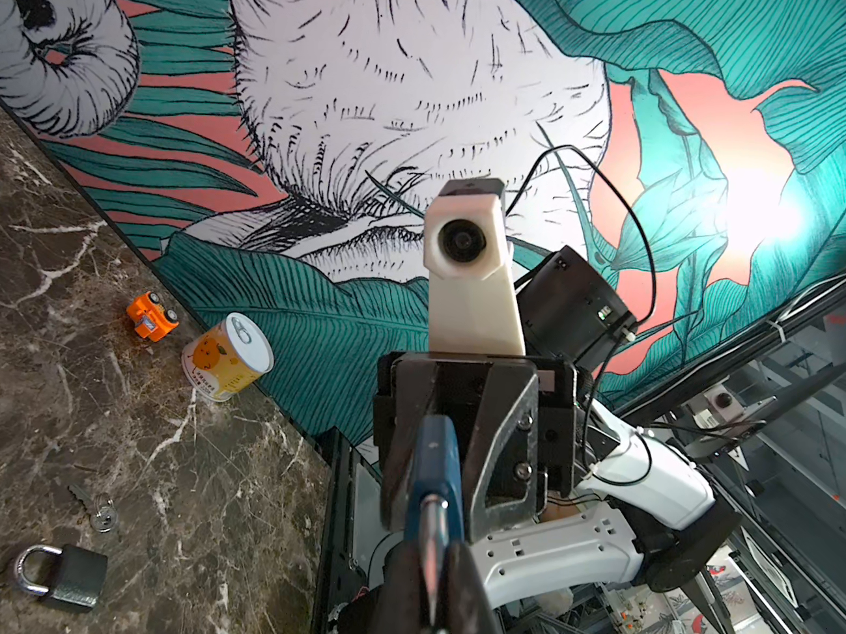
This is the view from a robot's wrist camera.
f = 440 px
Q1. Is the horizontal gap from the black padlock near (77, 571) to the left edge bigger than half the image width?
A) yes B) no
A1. B

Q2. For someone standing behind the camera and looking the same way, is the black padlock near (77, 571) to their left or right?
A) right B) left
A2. B

